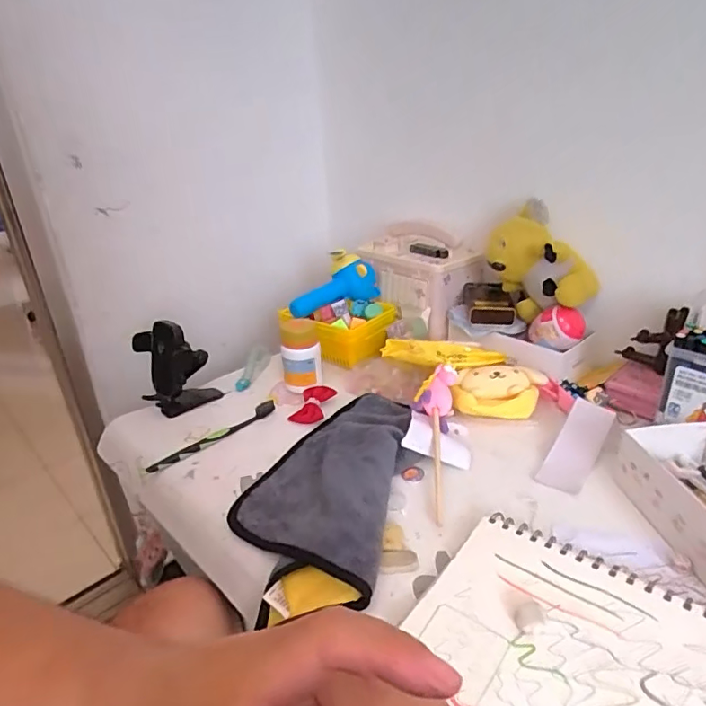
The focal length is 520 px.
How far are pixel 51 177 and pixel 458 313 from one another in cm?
62.4

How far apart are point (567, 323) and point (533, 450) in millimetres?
169

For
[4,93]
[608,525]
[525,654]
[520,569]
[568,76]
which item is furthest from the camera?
[4,93]

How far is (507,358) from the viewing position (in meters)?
0.645

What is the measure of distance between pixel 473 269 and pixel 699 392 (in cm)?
33.2

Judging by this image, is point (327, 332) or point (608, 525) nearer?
point (608, 525)

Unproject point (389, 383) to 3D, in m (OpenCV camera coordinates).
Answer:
(0.047, 0.039, 0.674)

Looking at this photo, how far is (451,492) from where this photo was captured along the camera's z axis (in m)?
0.508

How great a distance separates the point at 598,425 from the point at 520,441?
85 mm

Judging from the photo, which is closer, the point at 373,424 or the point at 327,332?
the point at 373,424

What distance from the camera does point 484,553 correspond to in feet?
1.423

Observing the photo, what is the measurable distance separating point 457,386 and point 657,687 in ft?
1.161

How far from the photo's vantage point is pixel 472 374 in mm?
635

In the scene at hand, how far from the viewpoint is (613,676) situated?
0.337 m

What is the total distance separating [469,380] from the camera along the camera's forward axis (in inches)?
24.85

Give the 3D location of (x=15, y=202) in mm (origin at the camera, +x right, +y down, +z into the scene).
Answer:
(-540, -241, 828)

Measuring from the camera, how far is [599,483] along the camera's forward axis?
511mm

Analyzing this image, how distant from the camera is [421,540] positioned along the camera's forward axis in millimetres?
466

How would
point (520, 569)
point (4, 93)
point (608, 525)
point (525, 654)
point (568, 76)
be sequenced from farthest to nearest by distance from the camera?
point (4, 93) → point (568, 76) → point (608, 525) → point (520, 569) → point (525, 654)

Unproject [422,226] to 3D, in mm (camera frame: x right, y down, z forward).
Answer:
(105, -190, 777)

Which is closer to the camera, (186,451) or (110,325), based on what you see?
(186,451)

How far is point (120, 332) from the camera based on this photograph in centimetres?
77.8

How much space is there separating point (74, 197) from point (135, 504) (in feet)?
1.516
